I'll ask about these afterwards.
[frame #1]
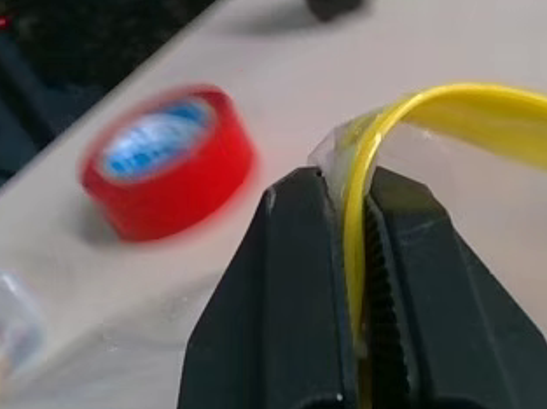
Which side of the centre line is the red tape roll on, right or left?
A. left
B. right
A
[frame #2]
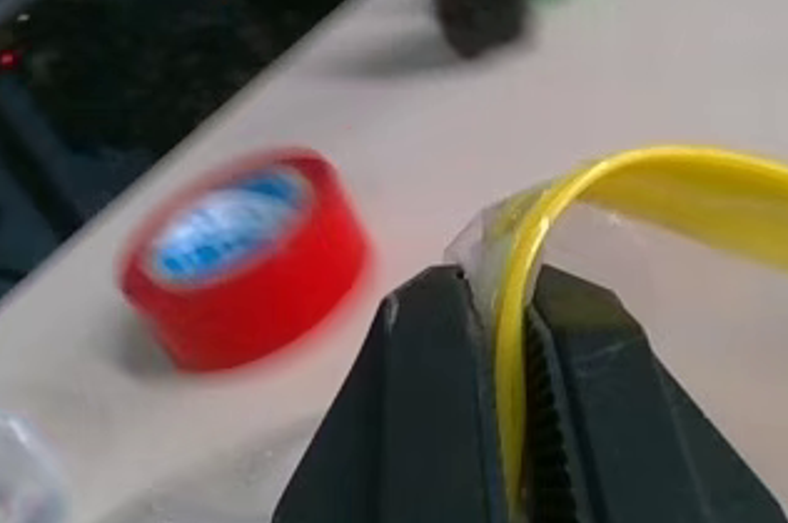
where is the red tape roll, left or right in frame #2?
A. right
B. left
B
